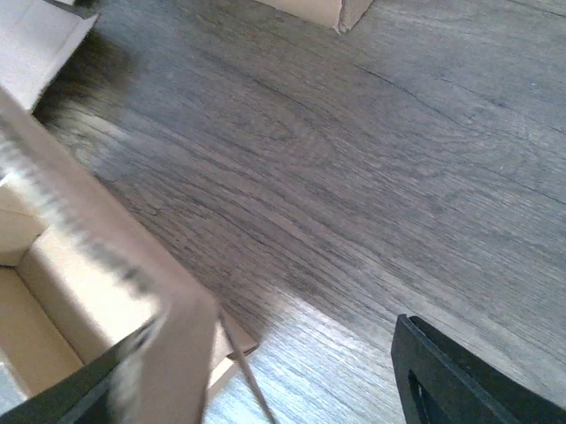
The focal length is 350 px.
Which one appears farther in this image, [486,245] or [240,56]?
[240,56]

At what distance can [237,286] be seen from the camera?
224 millimetres

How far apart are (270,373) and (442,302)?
4.37 inches

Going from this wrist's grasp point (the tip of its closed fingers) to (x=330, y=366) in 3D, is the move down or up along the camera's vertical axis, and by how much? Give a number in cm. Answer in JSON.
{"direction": "down", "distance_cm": 5.7}

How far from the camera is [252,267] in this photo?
22.6 centimetres

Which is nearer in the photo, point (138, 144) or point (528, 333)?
point (528, 333)

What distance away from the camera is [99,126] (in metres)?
0.273

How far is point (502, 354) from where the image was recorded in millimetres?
189

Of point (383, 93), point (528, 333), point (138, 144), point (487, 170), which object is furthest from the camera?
point (138, 144)

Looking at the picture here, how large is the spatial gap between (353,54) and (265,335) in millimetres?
203

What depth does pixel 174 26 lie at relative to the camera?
28.2 centimetres

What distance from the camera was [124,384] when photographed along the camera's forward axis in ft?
0.226

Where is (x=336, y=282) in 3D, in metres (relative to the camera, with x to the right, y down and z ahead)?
(0.034, 0.044, 0.214)

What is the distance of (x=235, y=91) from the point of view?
0.257m

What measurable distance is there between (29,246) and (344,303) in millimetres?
235

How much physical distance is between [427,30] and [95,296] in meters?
0.300

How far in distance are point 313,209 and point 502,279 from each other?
118mm

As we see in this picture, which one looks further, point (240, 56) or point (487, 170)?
point (240, 56)

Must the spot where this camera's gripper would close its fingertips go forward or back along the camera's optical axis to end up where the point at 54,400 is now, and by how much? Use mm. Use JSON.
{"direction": "back", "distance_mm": 40}

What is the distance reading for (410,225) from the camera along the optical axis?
21.3cm

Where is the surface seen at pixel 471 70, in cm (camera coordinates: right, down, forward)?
(12.7, -9.5, 22.8)

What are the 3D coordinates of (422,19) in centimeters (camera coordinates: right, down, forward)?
(10.0, -13.7, 24.3)

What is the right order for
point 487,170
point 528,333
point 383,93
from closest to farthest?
point 528,333
point 487,170
point 383,93

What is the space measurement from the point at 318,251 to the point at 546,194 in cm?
14.0

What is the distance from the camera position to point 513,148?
21.2cm

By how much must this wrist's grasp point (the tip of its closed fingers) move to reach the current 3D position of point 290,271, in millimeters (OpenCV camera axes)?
(4, 4, 125)

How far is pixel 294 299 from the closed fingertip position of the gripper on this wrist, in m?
0.123
